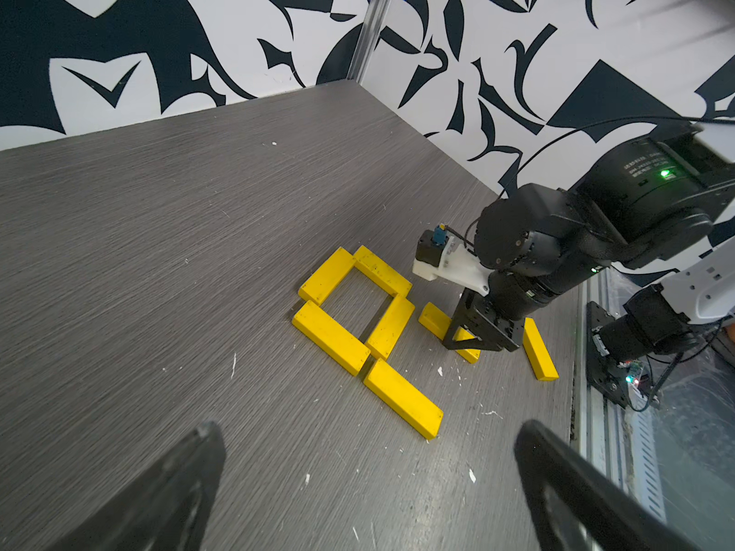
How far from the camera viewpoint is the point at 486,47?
0.673 meters

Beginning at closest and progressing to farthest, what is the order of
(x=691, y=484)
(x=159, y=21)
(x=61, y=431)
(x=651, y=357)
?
(x=61, y=431) < (x=159, y=21) < (x=691, y=484) < (x=651, y=357)

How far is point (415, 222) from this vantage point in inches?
21.51

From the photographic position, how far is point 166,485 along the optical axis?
7.0 cm

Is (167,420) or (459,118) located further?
(459,118)

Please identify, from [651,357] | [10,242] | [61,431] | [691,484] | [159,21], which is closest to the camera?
[61,431]

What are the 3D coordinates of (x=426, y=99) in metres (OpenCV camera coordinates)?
(0.152, -0.425, 0.786)

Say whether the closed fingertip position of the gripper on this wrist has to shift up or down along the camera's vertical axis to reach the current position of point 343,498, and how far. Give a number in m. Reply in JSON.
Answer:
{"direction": "down", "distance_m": 0.134}

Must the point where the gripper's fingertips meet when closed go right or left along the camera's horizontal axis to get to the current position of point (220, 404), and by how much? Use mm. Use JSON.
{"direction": "left", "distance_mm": 129}

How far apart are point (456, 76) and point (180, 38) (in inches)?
22.99

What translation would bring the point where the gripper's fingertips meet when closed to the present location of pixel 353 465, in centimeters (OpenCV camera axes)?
(-1.2, 11.8, 19.4)

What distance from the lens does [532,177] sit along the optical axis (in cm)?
75.9

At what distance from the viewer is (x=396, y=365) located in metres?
0.369

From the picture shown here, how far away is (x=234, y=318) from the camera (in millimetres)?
319

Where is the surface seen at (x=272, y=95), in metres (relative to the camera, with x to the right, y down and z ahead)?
(-0.191, -0.339, 0.605)

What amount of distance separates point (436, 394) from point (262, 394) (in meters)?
0.198

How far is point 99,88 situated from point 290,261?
309 mm

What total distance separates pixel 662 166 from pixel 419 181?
442mm

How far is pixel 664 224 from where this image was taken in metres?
0.218

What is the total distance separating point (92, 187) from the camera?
33.9 cm

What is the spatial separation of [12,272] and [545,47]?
880mm

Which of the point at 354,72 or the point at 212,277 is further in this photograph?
the point at 354,72

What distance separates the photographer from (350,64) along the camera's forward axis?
2.550 feet

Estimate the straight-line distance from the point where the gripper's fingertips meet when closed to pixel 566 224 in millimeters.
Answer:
224

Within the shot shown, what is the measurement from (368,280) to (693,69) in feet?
2.239

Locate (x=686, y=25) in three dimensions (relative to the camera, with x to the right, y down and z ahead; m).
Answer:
(0.544, -0.402, 0.520)

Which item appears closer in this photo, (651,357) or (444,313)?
(444,313)
